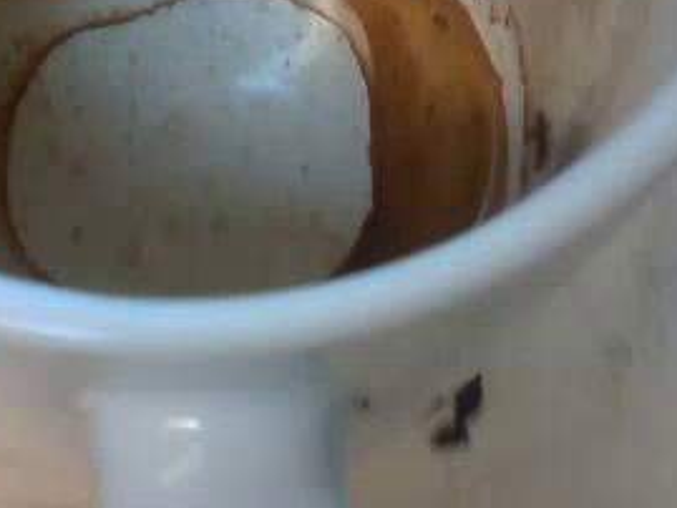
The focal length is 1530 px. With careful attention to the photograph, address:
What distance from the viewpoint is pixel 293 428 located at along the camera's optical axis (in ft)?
0.319

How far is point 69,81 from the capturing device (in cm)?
17.9

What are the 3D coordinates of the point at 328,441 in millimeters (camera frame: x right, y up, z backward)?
(-1, -12, -99)

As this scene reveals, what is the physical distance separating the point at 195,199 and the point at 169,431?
91 millimetres

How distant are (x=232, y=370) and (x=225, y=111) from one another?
0.311 feet

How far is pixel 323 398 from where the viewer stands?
100mm

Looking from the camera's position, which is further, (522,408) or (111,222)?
(522,408)

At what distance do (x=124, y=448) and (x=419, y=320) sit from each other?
2.0cm

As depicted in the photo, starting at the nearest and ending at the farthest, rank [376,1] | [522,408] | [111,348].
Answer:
1. [111,348]
2. [376,1]
3. [522,408]

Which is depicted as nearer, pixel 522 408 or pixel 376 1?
pixel 376 1

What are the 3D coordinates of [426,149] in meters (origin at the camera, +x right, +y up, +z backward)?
(0.010, 0.012, -0.179)

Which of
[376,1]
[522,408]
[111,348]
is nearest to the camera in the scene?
[111,348]

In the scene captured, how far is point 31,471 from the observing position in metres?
0.223

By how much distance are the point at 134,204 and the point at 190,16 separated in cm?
2.3

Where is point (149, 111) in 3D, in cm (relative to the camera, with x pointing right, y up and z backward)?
(-2.2, 1.7, -18.2)

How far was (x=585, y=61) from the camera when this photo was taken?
0.467 feet

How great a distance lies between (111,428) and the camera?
0.096m

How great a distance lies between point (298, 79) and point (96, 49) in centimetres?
2.4

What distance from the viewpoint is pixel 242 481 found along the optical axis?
95mm

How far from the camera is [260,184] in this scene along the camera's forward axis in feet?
0.611

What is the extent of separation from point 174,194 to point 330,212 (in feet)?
0.063

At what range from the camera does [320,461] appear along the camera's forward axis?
98mm
